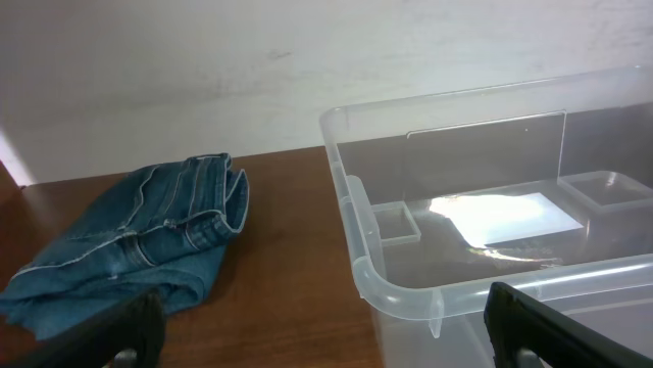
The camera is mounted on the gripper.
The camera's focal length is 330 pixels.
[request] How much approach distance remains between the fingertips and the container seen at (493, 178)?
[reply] ~311 mm
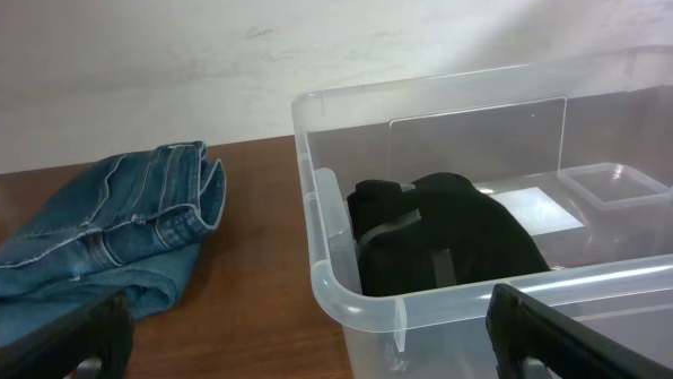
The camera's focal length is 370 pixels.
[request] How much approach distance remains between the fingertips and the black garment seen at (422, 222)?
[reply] ~170 mm
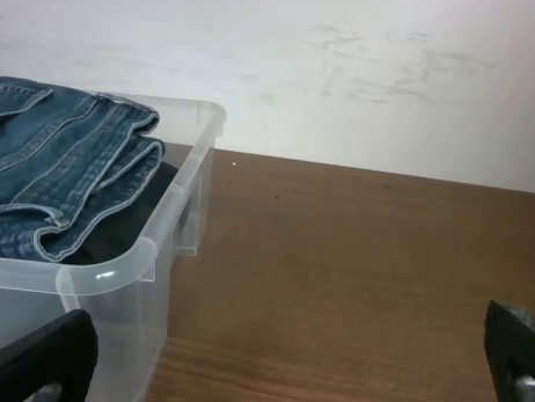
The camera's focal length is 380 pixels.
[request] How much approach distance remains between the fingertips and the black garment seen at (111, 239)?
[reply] ~145 mm
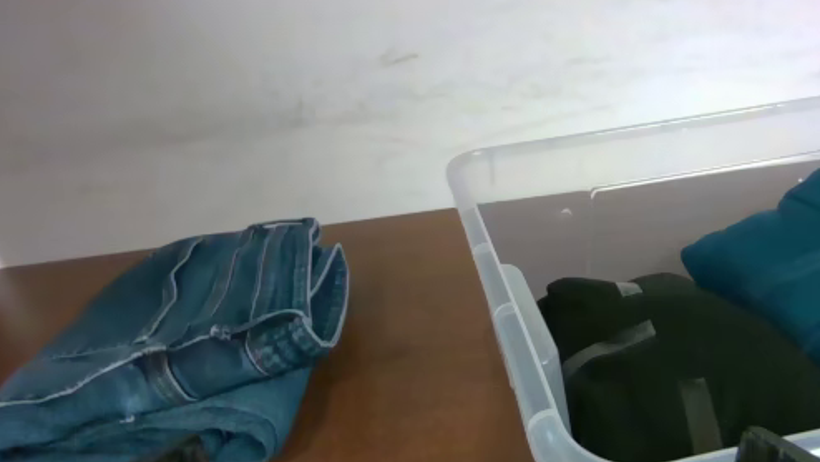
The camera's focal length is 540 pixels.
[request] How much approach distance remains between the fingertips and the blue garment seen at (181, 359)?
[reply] ~194 mm
